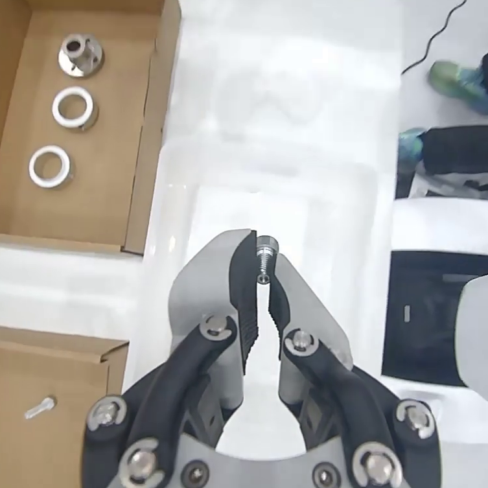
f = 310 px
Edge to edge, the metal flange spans 55 mm.
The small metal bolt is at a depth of 134 mm.
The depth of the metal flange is 356 mm.
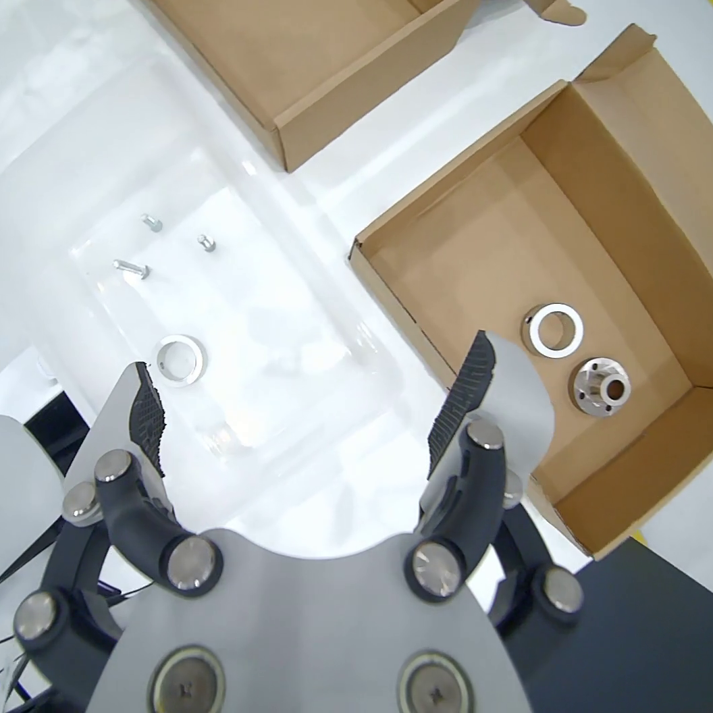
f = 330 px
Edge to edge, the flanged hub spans 51 mm.
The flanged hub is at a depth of 277 mm.
